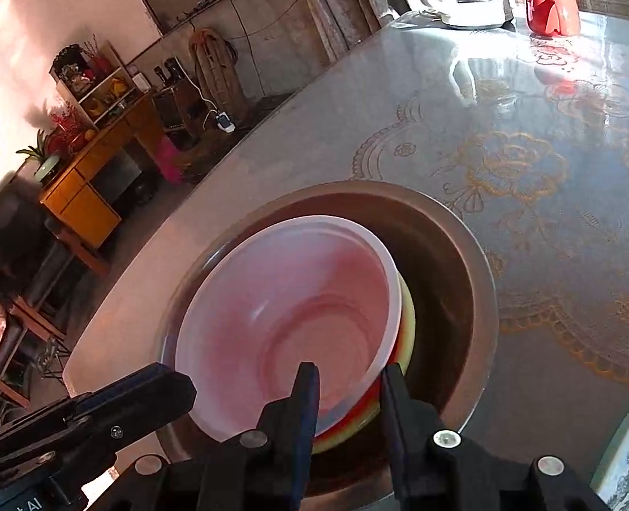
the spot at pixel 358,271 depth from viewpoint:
17.1 cm
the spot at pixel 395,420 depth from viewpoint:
8.4 cm
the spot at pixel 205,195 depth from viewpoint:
39.1 cm
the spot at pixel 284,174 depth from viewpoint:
34.3 cm
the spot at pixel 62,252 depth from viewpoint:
208.3 cm
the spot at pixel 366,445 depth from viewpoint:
11.3 cm
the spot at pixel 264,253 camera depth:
18.8 cm
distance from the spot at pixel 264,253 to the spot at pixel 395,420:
12.3 cm
